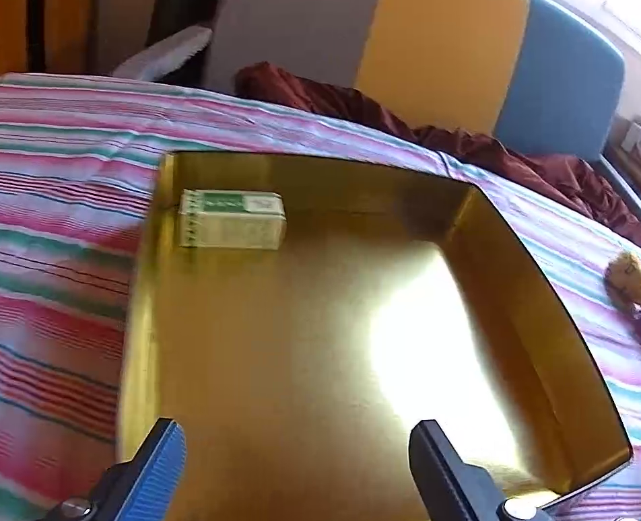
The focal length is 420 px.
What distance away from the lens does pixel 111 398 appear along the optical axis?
189 millimetres

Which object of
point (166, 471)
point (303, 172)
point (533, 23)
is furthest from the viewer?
point (533, 23)

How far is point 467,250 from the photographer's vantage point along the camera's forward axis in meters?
0.355

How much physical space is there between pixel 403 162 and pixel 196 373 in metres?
0.353

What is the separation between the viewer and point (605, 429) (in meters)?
0.198

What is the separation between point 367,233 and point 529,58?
893mm

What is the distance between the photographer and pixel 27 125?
380 millimetres

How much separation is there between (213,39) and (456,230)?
2.736ft

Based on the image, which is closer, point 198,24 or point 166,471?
point 166,471

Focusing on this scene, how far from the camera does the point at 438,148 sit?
1.814ft

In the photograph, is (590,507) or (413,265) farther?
(413,265)

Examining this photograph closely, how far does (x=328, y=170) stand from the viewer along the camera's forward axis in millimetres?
330

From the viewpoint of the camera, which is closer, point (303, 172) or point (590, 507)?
point (590, 507)

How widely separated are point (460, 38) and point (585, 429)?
94.4cm

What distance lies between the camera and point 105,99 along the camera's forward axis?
1.474ft

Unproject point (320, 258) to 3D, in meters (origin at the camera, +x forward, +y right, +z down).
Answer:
(0.307, 0.000, -0.002)

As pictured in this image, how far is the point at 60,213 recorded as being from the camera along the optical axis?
0.284 meters

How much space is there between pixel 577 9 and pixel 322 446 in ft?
5.033

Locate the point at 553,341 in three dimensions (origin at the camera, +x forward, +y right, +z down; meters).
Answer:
(0.256, 0.165, 0.052)

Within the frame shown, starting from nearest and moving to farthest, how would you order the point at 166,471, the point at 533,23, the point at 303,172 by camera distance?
1. the point at 166,471
2. the point at 303,172
3. the point at 533,23

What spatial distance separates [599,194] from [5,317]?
0.951 metres

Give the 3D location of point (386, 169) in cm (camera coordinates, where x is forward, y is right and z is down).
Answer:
(33.8, 5.5, -7.6)

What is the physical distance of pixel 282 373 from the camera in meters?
0.227
